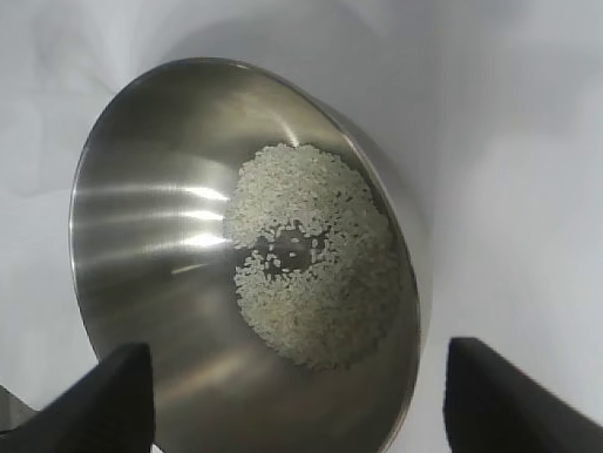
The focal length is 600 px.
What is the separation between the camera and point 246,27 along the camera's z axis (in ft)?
1.118

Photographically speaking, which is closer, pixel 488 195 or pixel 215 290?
pixel 488 195

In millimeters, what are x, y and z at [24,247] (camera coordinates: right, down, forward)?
(-224, 17, 484)

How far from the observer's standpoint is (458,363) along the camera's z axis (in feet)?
0.368

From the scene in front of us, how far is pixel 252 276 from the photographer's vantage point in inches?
14.07

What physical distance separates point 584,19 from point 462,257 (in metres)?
0.116

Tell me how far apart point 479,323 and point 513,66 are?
122mm

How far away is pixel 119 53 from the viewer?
391 mm

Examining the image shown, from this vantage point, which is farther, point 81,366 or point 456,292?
point 81,366

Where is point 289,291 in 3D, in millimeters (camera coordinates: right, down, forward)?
(-7, 38, 347)

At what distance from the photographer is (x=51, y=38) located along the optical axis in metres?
0.424

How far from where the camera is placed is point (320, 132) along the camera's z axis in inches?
12.67

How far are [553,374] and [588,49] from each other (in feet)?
0.476

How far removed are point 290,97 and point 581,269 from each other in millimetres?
156

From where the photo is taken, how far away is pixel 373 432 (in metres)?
0.251

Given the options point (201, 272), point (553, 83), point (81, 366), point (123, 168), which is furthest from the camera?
point (81, 366)

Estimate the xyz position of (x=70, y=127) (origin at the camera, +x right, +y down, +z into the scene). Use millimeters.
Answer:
(-164, -71, 428)

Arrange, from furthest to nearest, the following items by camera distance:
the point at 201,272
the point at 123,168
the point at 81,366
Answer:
the point at 81,366 → the point at 201,272 → the point at 123,168

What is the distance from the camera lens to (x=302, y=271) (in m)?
0.342

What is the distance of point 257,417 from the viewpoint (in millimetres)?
322

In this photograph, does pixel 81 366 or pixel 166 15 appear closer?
pixel 166 15

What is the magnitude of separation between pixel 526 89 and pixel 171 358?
0.230 metres

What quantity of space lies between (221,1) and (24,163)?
22.3 cm
